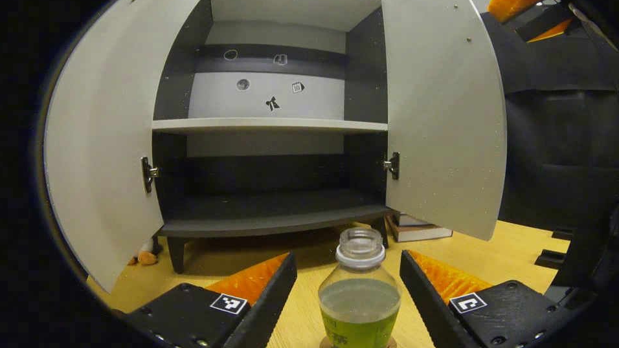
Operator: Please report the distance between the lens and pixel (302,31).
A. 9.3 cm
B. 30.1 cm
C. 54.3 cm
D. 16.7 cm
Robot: C
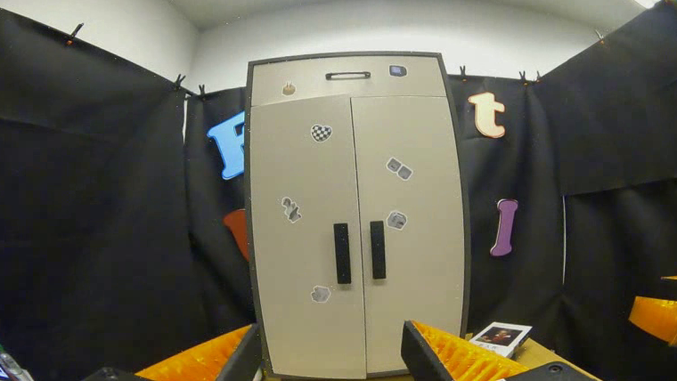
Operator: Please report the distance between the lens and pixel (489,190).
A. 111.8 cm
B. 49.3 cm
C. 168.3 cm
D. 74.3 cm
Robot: A
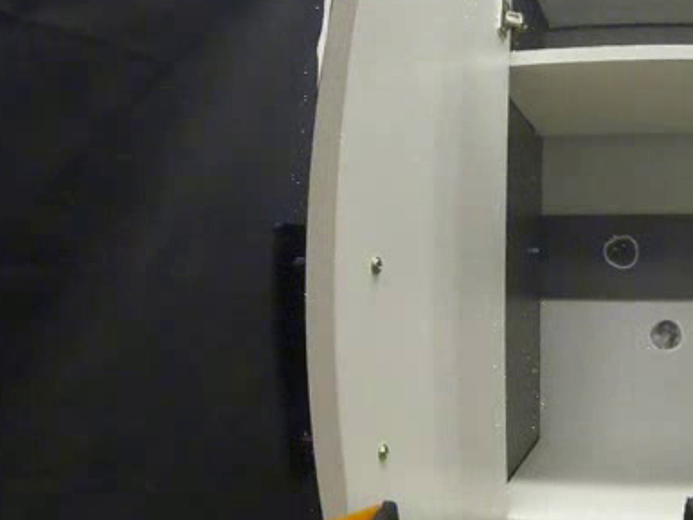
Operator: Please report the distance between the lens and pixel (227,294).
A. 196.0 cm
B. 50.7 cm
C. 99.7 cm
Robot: C
